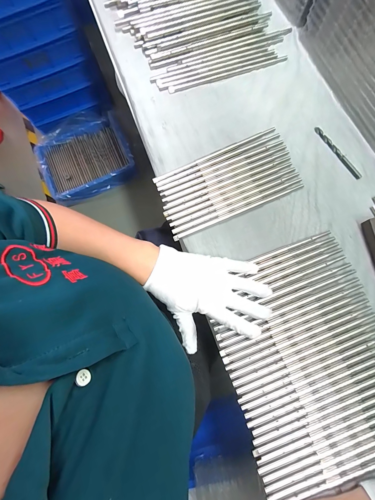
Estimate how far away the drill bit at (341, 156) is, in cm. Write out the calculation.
Edges: (315, 127), (360, 178)
Actual size ≈ 10.8 cm
Size in pixels = sqrt((360 - 315)^2 + (178 - 127)^2) = 68 px
Focal length ≈ 230 px
Depth = focal length * actual size / size in pixels = 230 * 10.8 / 68 = 36.5 cm
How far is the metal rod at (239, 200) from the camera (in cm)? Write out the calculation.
Edges: (170, 229), (298, 176)
Actual size ≈ 20.9 cm
Size in pixels = sqrt((298 - 170)^2 + (229 - 176)^2) = 139 px
Depth = focal length * actual size / size in pixels = 230 * 20.9 / 139 = 34.6 cm
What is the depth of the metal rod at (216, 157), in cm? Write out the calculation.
Edges: (156, 187), (279, 134)
Actual size ≈ 21.0 cm
Size in pixels = sqrt((279 - 156)^2 + (187 - 134)^2) = 134 px
Depth = focal length * actual size / size in pixels = 230 * 21.0 / 134 = 36.0 cm
